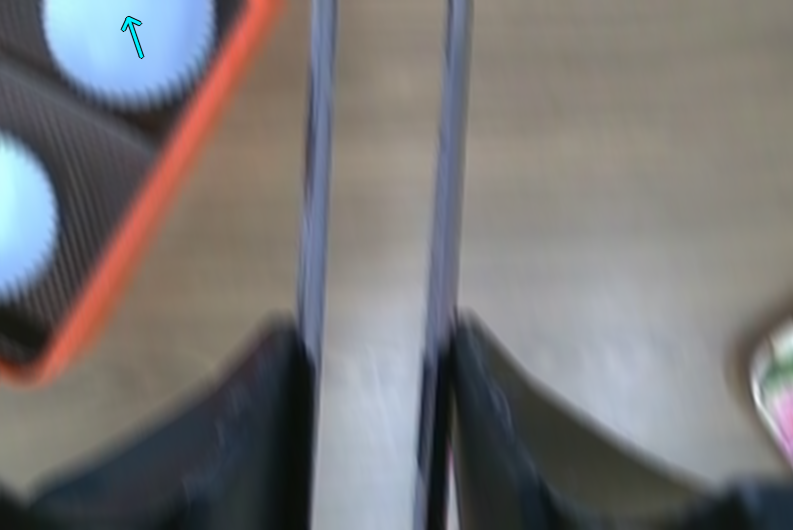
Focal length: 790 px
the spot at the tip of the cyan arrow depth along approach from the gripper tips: 0.204 meters
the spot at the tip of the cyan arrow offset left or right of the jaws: 0.105 meters left
